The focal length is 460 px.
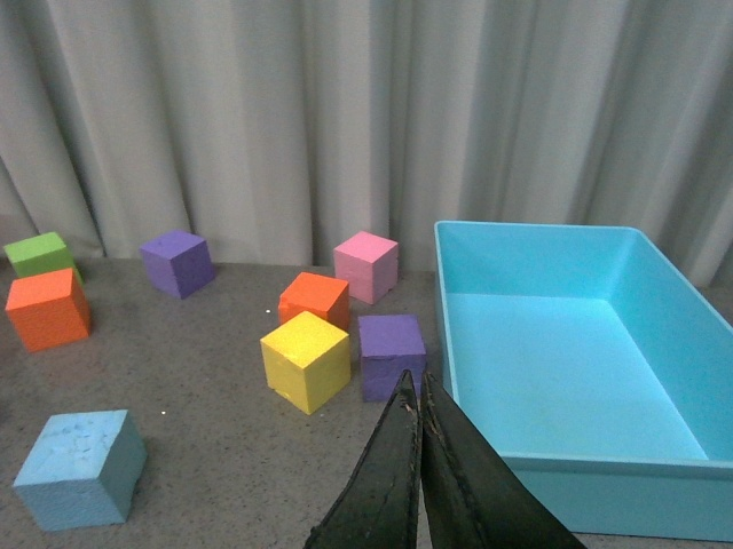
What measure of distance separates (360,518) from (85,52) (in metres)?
0.604

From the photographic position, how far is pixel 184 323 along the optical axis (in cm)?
54.6

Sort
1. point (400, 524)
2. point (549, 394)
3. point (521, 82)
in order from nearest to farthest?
point (400, 524) → point (549, 394) → point (521, 82)

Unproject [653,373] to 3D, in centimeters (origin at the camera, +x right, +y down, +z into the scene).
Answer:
(29.7, 9.7, 47.0)

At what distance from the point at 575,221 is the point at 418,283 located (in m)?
0.230

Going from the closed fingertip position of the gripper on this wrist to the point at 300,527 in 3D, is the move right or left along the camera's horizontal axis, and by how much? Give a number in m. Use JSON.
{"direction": "left", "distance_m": 0.057}

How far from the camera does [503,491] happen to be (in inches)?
2.58

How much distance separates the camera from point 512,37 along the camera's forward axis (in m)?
0.531

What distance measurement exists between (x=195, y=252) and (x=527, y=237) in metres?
0.419

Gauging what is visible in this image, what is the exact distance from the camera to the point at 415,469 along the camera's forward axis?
2.80 inches

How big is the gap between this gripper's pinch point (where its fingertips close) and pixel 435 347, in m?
0.420

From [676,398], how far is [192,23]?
0.639 metres

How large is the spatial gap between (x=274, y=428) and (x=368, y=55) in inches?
15.90

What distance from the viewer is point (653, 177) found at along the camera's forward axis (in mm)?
564

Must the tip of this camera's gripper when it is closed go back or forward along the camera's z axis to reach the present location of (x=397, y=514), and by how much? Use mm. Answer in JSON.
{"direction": "back", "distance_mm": 39}

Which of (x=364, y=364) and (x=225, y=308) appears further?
(x=225, y=308)

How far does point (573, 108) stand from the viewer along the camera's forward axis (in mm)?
532

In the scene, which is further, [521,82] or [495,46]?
[521,82]

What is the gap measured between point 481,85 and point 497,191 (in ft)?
0.526

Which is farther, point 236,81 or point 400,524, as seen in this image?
point 236,81

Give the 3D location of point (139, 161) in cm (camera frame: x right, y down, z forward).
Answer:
(-28.9, -15.0, 57.4)

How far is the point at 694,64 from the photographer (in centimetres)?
49.2

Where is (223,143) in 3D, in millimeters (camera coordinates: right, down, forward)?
(-181, -173, 575)

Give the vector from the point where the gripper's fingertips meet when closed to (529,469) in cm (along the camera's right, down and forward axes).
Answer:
(9.3, 9.5, 18.1)

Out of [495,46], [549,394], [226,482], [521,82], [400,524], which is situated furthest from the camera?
[521,82]

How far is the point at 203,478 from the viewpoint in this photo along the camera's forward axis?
37.0 centimetres

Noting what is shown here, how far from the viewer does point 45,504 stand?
0.316 meters
